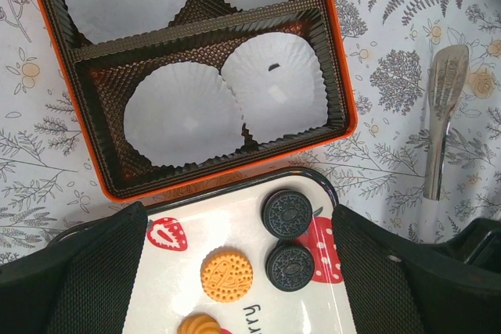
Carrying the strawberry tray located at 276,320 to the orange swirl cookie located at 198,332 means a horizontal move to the left in the frame.
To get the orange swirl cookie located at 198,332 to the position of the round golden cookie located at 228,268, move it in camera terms 27 millimetres to the right, 59 millimetres up and 3 millimetres back.
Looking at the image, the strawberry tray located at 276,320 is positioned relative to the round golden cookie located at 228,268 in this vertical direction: down.
